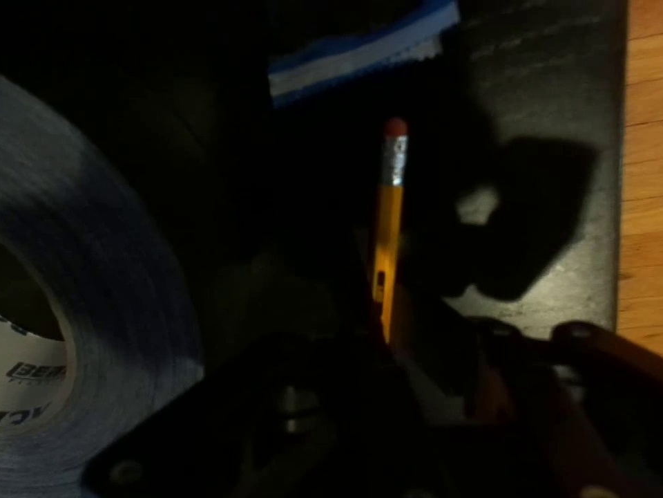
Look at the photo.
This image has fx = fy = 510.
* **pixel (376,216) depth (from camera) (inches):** 5.9
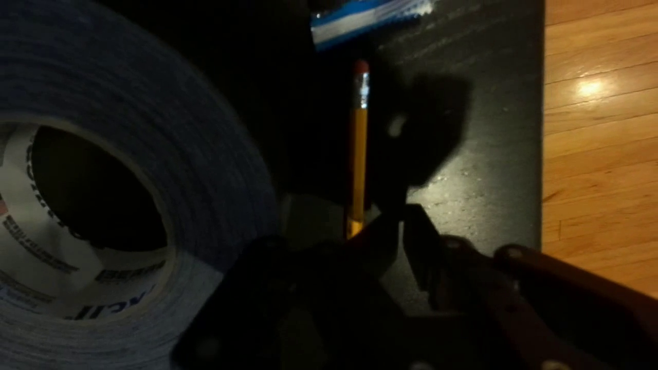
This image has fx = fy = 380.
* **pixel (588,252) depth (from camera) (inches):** 42.5
